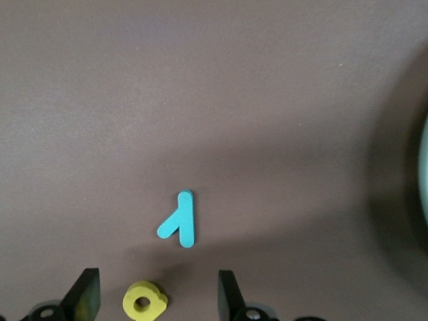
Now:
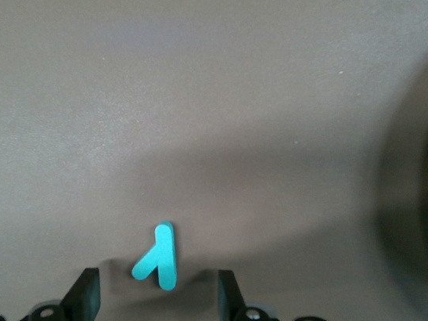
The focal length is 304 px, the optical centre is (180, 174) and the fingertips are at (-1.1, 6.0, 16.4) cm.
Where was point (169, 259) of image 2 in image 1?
[189, 221]
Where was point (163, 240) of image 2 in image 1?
[185, 205]
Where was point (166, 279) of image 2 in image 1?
[186, 238]
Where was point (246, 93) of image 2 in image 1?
[259, 81]
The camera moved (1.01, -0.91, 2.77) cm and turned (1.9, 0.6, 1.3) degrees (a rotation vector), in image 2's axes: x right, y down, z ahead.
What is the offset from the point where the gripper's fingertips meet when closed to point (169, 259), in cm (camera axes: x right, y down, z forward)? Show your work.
Same point in image 1: (189, 221)
Lens distortion: small
Corrected for the turn = (189, 221) rotated by (-1.9, -0.6, -1.3) degrees = (187, 231)
Parallax in y = 231 - 259 = -28 px
Pixels from centre = 231 - 174 = 57 px
Depth = (focal length × move down - pixels from centre × move ahead) / parallax = (304 × (-0.91) - 57 × 2.77) / (-28) = (-276.64 - 157.89) / (-28) = -434.53 / (-28) = 15.5 cm
Right of the camera = (x - centre x) × depth / focal length = (169 - 180) × 15.5 / 304 = -0.6 cm
Down from the camera = (y - centre y) × depth / focal length = (259 - 174) × 15.5 / 304 = 4.3 cm
From the fingertips = (right, down, depth) - fingertips = (-0.6, 4.3, 15.5) - (-1.1, 6.0, 16.4) = (0.5, -1.7, -0.9) cm
If I closed now, would that point be between the fingertips? maybe
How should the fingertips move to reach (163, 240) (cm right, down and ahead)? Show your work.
Same point in image 1: (185, 205)
Lens distortion: small
Corrected for the turn = (185, 205) rotated by (-1.9, -0.6, -1.3) degrees = (183, 215)
Parallax in y = 215 - 240 = -25 px
Pixels from centre = 215 - 174 = 41 px
Depth = (focal length × move down - pixels from centre × move ahead) / parallax = (304 × (-0.91) - 41 × 2.77) / (-25) = (-276.64 - 113.57) / (-25) = -390.21 / (-25) = 15.6 cm
Right of the camera = (x - centre x) × depth / focal length = (163 - 180) × 15.6 / 304 = -0.9 cm
Down from the camera = (y - centre y) × depth / focal length = (240 - 174) × 15.6 / 304 = 3.4 cm
From the fingertips = (right, down, depth) - fingertips = (-0.9, 3.4, 15.6) - (-1.1, 6.0, 16.4) = (0.2, -2.6, -0.8) cm
If I closed now, would that point be between the fingertips? no
